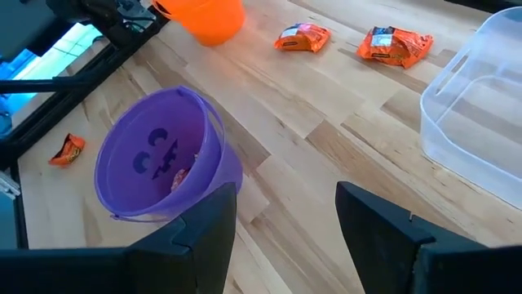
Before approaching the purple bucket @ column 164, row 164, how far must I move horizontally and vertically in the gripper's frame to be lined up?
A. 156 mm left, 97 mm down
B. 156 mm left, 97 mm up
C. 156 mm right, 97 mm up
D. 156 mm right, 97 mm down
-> A.
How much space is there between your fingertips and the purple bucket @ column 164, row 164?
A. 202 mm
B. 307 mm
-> B.
